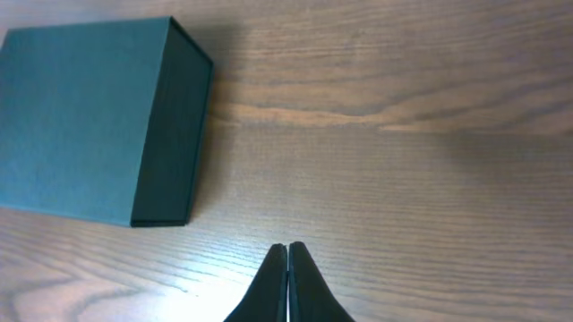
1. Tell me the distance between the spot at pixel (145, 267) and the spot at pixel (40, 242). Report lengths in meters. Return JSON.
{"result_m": 0.150}
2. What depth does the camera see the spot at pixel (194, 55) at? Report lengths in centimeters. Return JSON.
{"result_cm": 29.2}
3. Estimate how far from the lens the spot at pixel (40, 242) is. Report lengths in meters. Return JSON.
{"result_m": 0.340}
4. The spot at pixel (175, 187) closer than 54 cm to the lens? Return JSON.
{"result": true}
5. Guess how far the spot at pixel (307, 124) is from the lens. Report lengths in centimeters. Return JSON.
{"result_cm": 28.9}
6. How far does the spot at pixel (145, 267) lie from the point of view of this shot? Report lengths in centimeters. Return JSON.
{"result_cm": 30.1}
